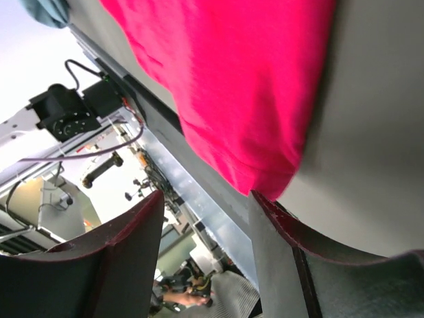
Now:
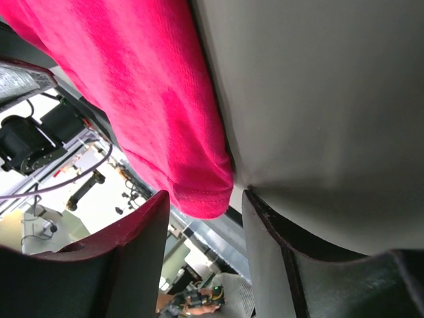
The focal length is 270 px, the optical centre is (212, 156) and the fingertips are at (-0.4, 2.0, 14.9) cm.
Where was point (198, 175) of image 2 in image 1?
[267, 154]
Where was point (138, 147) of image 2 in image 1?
[204, 121]
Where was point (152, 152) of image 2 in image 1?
[219, 128]
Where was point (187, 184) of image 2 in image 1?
[252, 163]
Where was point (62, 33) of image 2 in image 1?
[157, 0]
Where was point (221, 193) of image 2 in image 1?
[283, 176]
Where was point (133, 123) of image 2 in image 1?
[208, 97]
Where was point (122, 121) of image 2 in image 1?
[197, 93]
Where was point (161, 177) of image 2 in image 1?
[222, 154]
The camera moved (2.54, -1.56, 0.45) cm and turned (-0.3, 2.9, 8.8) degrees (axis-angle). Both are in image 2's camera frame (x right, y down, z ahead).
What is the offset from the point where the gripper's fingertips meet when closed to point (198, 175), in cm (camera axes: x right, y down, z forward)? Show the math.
Same point in image 1: (267, 154)
Lens distortion: small
With the camera's turn undone = (267, 154) rotated by (0.3, -2.9, -8.8) degrees = (252, 145)
Shift in x = 252 - 198 = 54 px
Pixels from centre = 252 - 212 = 40 px
Depth = (focal length * move right - pixels from centre * move ahead) / shift = (270 * 2.54 - 40 * 0.45) / 54 = (685.8 - 18) / 54 = 667.8 / 54 = 12.4 cm
Right of the camera = (x - centre x) * depth / focal length = (198 - 212) * 12.4 / 270 = -0.6 cm
Down from the camera = (y - centre y) * depth / focal length = (175 - 156) * 12.4 / 270 = 0.9 cm
Offset = (right, down, depth) - fingertips = (-0.6, 0.9, 12.4) - (-0.4, 2.0, 14.9) = (-0.2, -1.1, -2.5) cm
Between the fingers? no
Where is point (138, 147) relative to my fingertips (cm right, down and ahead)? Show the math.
Same point in image 1: (204, 121)
Lens distortion: small
With the camera's turn undone = (204, 121) rotated by (0.3, -2.9, -8.8) degrees = (185, 122)
Shift in x = 185 - 138 = 47 px
Pixels from centre = 185 - 212 = -27 px
Depth = (focal length * move right - pixels from centre * move ahead) / shift = (270 * 2.54 - (-27) * 0.45) / 47 = (685.8 - (-12.15)) / 47 = 697.95 / 47 = 14.9 cm
Right of the camera = (x - centre x) * depth / focal length = (138 - 212) * 14.9 / 270 = -4.1 cm
Down from the camera = (y - centre y) * depth / focal length = (147 - 156) * 14.9 / 270 = -0.5 cm
Offset = (right, down, depth) - fingertips = (-4.1, -0.5, 14.9) - (-0.4, 2.0, 14.9) = (-3.7, -2.5, 0.0) cm
Between the fingers? no
